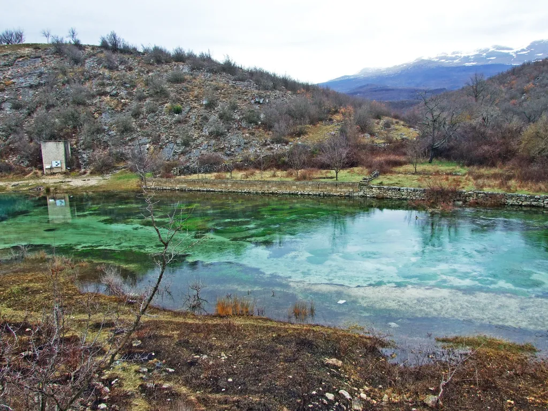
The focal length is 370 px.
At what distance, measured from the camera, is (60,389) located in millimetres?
3658

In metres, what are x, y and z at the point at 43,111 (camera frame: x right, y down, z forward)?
(-27.76, -11.32, 44.53)

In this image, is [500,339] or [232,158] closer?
[500,339]

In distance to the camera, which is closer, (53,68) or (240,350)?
(240,350)

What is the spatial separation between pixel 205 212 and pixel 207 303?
12445 millimetres

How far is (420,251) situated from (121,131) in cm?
3742

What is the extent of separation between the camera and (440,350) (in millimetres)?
6867

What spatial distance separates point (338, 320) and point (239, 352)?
2.58m

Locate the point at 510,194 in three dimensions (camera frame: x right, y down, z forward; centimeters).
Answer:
(1294, -60, 2019)

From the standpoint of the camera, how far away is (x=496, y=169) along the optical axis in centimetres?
2625

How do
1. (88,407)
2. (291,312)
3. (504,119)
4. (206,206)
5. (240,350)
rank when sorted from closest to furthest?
(88,407) → (240,350) → (291,312) → (206,206) → (504,119)

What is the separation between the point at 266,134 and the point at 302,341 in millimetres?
33890

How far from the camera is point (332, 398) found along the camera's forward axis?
532 centimetres

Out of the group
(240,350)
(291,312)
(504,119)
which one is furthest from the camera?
(504,119)

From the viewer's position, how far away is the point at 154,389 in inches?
219

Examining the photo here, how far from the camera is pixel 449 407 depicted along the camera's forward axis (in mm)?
5156

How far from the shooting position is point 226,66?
177 feet

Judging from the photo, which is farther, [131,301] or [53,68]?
[53,68]

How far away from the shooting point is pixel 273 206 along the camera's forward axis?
893 inches

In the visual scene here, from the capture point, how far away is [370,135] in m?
38.4

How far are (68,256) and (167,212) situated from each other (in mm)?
8147

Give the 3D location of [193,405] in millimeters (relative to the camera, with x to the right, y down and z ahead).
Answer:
(-1130, 2804, 5184)

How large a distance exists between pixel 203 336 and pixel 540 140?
87.3 feet
